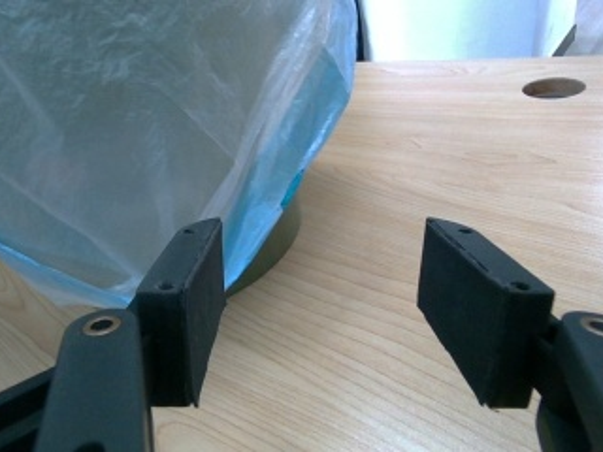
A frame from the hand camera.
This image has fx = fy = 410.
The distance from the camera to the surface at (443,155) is 331 millimeters.
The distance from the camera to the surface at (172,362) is 73 millimeters.
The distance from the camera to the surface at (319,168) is 360 millimeters.
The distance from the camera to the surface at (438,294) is 95 millimeters.
